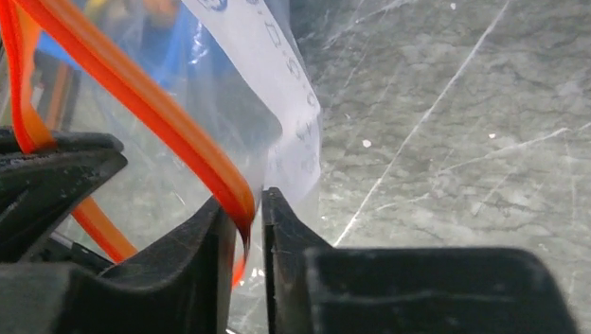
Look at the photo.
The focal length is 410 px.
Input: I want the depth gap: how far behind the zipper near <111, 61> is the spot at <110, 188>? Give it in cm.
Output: 41.3
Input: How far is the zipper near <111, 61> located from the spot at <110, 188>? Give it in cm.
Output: 45.9
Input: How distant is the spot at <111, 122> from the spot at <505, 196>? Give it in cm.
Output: 44.7
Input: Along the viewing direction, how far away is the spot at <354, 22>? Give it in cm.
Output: 36.8
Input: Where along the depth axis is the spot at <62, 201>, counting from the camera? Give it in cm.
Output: 17.7
